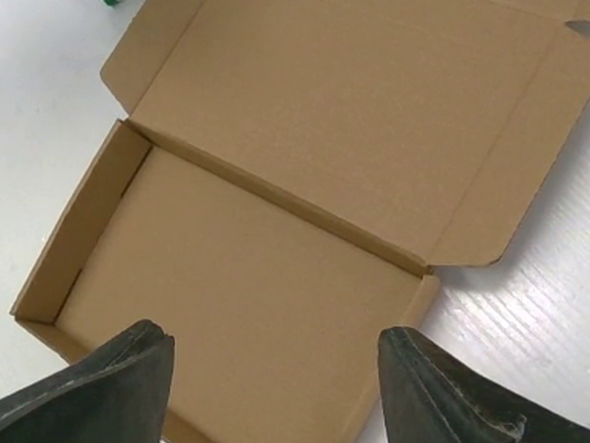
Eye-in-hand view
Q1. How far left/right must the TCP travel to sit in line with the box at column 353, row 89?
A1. right by 4 cm

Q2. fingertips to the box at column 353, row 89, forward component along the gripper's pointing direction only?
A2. 18 cm

